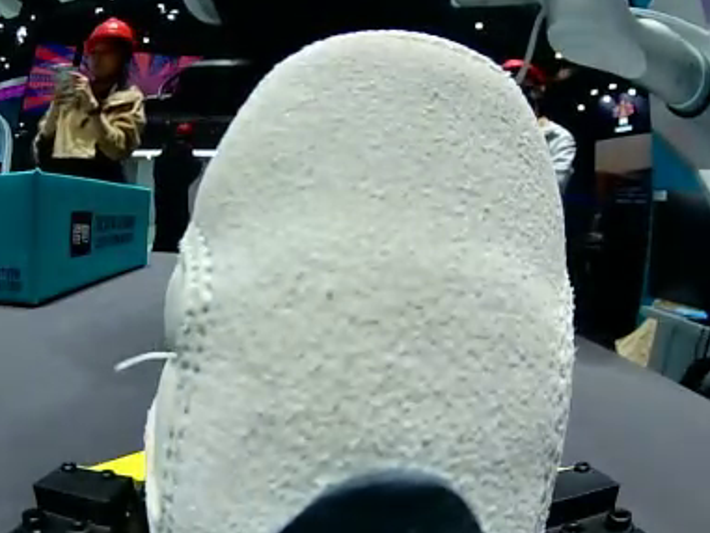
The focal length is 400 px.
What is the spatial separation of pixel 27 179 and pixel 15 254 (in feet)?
0.256

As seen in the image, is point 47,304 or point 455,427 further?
point 47,304

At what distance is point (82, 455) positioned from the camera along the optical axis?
4.78 inches

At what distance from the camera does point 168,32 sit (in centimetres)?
453.6

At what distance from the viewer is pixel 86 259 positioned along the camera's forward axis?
42.4 cm

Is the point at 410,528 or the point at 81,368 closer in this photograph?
the point at 410,528

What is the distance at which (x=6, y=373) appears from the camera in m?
0.169

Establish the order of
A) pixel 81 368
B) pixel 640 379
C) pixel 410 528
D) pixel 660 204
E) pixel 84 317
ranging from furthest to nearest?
pixel 660 204
pixel 84 317
pixel 640 379
pixel 81 368
pixel 410 528

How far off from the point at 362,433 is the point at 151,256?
86.4 cm

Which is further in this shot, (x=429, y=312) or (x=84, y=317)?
(x=84, y=317)

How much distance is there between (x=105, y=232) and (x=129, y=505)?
52.4 centimetres

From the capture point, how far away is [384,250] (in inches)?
2.11

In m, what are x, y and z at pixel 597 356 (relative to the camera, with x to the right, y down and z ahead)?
(0.251, 0.086, 0.344)

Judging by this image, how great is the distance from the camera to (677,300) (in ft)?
3.281

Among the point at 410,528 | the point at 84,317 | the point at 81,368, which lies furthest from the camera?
the point at 84,317

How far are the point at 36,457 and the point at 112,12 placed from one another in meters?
6.390

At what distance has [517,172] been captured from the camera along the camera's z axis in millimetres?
62

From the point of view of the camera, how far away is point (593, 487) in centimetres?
6.7

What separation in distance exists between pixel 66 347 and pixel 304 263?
277 millimetres

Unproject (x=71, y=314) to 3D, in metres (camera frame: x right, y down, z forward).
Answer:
(-0.274, 0.039, 0.310)

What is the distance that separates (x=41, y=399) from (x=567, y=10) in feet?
2.071

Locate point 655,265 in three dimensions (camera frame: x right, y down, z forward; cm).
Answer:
(102.5, -3.5, 106.6)

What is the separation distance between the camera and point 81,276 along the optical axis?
41.2 cm
